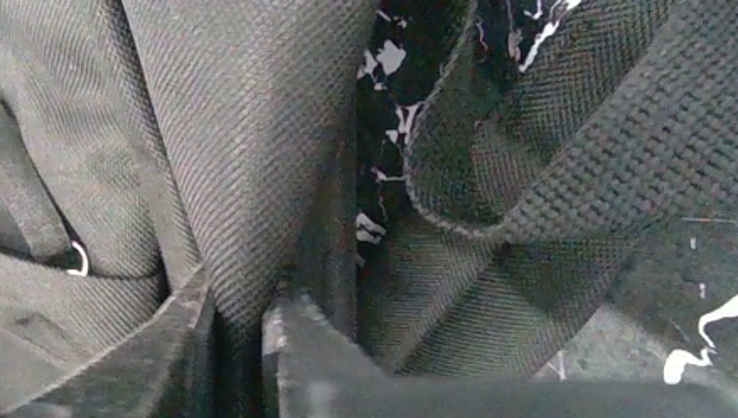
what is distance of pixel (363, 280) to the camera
175 mm.
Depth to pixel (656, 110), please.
113 mm.
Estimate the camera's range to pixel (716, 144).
114 mm.
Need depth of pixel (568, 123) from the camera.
129 mm.
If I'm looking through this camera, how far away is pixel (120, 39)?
137 mm.
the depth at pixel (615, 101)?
113 mm.
